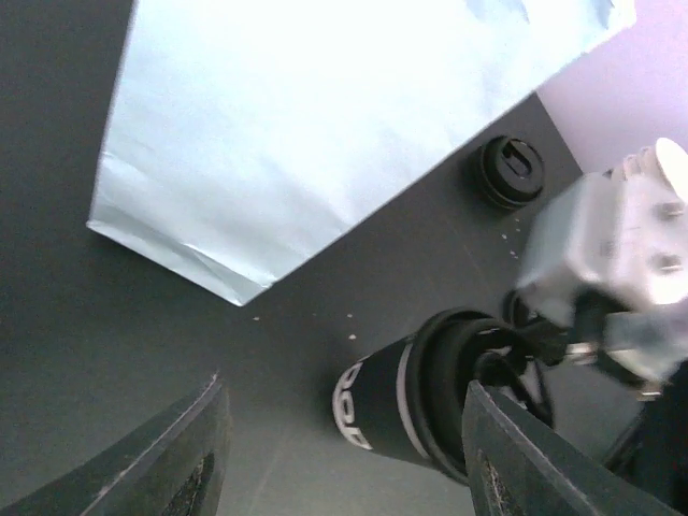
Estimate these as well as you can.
Question: Depth estimate for the point at [665, 411], please. (Unit: m) A rough figure will do. Return JSON.
Answer: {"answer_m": 0.12}

Question: how much further back is the point at [43, 44] compared to the point at [122, 386]
(Unit: m) A rough figure will do. Return JSON.
Answer: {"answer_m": 0.05}

Question: am i right that the point at [376, 82] is further from camera than the point at [410, 166]
Return JSON.
Answer: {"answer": false}

Question: I want to know how far the point at [433, 345] is from the camera. (Unit: m) A rough figure will do. Return JSON.
Answer: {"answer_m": 0.21}

Question: camera to the point at [124, 400] distance pls
(Unit: m) A rough figure will do. Return JSON.
Answer: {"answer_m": 0.25}

Question: If you stretched a string from the point at [43, 44] straight to the point at [410, 166], how long would it be? (Unit: m) A rough figure will do. Return JSON.
Answer: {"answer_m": 0.31}

